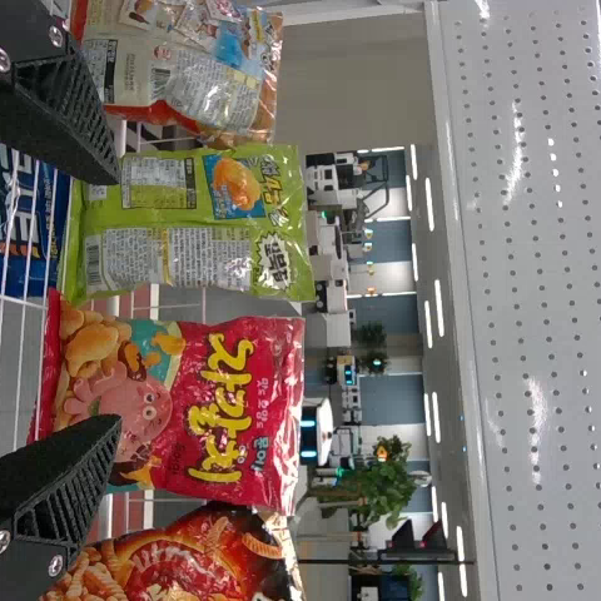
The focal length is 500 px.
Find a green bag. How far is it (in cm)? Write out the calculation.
Location: (189, 226)
Opposite edges: (81, 220), (305, 221)
Span in the image = √((305 - 81)² + (221 - 220)²) = 224 px
Physical span ≈ 20.5 cm
Distance = focal length × physical span / span in the image = 500 × 20.5 / 224 = 45.8 cm
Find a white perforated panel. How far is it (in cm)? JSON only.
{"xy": [569, 302], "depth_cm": 45.0}
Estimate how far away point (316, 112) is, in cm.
222.0
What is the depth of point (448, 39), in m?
0.51
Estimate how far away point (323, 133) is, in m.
2.38
